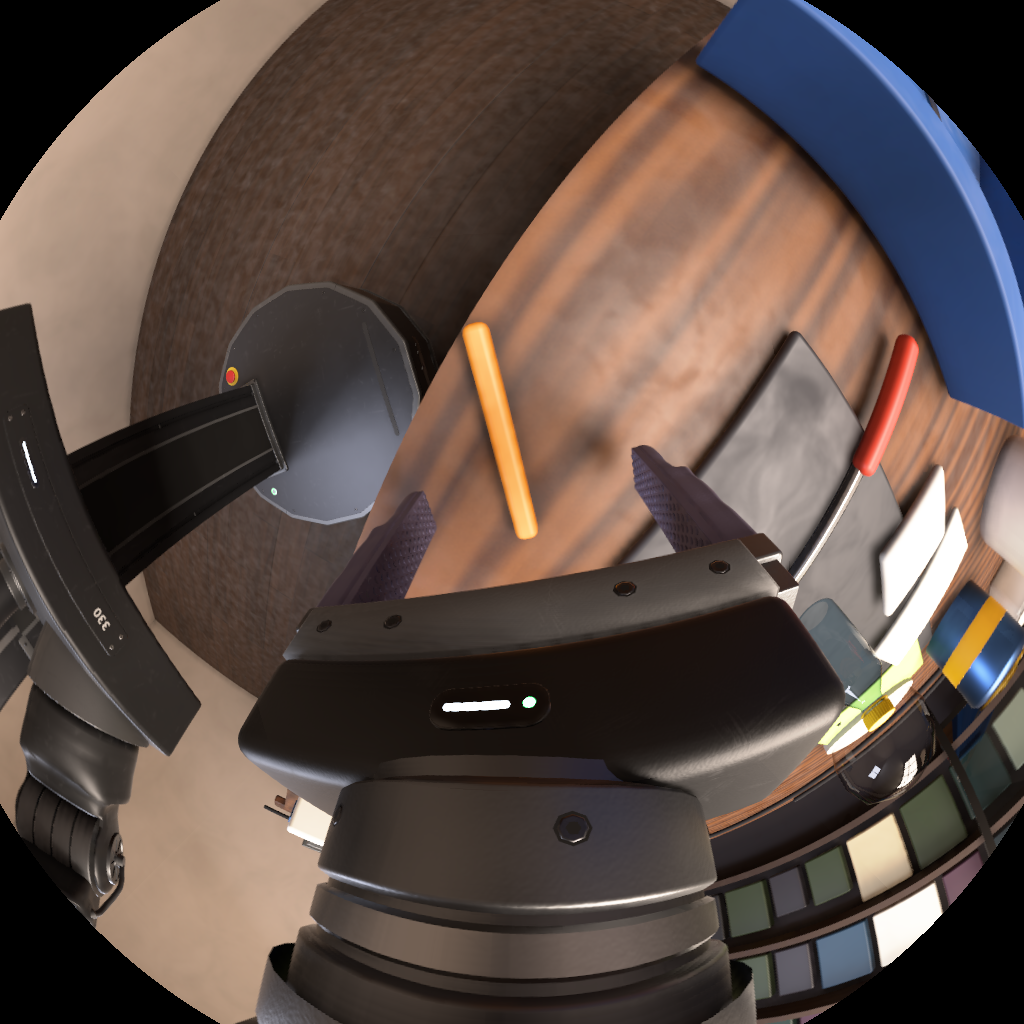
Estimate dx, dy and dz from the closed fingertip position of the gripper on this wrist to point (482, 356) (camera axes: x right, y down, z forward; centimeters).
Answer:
(-2.4, -6.7, -1.6)

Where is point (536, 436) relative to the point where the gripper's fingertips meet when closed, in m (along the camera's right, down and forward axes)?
(0.005, -0.031, 0.016)

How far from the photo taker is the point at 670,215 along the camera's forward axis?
0.136 meters

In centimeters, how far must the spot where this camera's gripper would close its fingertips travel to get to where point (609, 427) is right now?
6.1

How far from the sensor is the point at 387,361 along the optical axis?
2.088 feet

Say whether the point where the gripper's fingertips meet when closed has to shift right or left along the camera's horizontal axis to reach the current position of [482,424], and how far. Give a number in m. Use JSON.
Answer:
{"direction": "left", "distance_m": 0.026}

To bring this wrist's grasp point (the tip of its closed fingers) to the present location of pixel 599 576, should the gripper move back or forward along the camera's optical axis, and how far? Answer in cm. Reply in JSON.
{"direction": "back", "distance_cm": 11.3}

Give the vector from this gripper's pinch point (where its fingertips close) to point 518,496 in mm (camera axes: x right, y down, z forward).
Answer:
(-5, 3, 18)

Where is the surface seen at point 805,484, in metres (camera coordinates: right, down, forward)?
(0.205, -0.019, 0.188)

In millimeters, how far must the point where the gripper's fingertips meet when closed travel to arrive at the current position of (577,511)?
49

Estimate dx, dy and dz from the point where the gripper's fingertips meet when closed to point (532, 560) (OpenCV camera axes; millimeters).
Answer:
(5, 45, 54)

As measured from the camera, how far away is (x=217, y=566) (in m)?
1.261

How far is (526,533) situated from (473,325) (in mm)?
122

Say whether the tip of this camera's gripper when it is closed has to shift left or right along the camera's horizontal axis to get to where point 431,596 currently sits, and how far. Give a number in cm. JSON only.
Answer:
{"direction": "left", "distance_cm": 2.8}

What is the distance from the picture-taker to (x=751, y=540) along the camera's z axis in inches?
3.17

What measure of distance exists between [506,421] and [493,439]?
0.012 m

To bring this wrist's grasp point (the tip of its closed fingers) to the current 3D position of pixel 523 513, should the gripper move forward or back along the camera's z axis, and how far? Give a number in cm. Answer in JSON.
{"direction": "forward", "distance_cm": 2.3}

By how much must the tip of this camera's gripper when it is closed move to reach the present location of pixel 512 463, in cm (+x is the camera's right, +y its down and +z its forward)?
(-0.9, -1.5, 0.9)

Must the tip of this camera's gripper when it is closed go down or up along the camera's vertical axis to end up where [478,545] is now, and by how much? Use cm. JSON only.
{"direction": "down", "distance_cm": 3.4}
